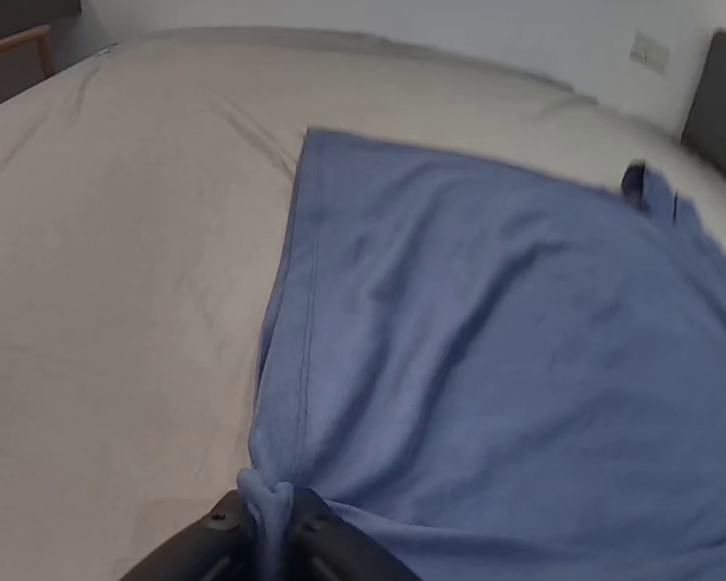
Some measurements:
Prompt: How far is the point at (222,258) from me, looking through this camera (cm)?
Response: About 27.9 cm.

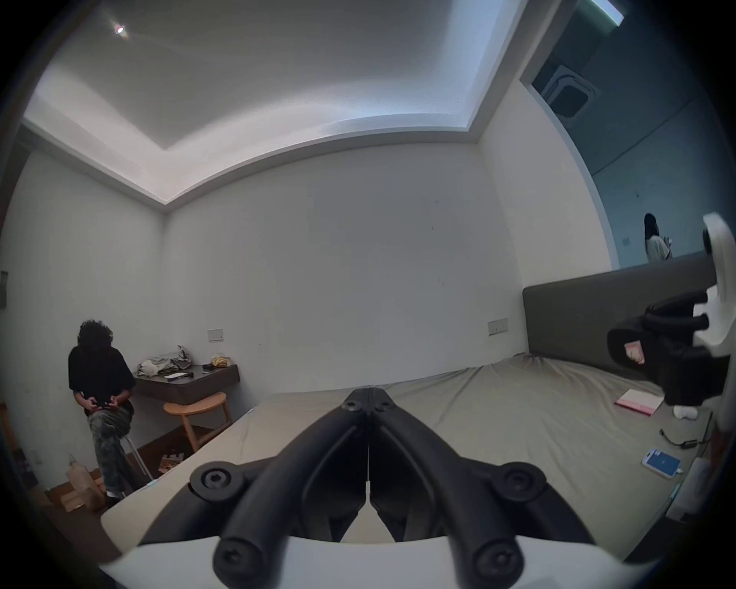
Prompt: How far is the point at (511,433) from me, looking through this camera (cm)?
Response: About 56.8 cm.

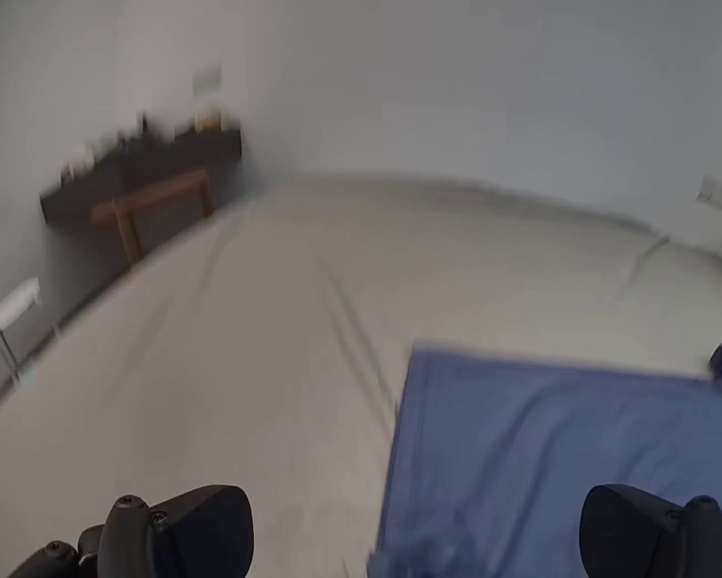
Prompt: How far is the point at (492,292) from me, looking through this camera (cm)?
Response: About 47.0 cm.

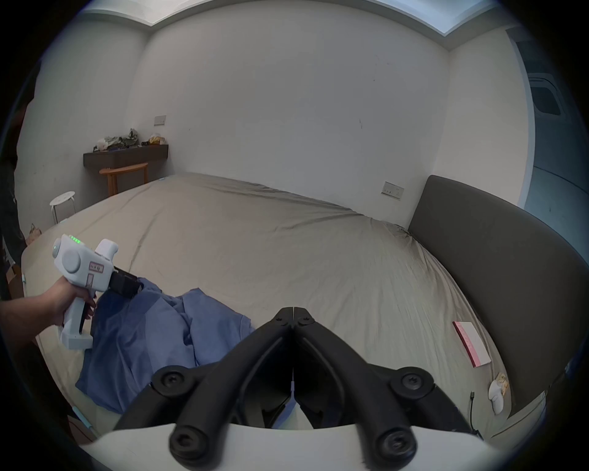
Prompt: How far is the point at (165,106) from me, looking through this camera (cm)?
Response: About 103.9 cm.

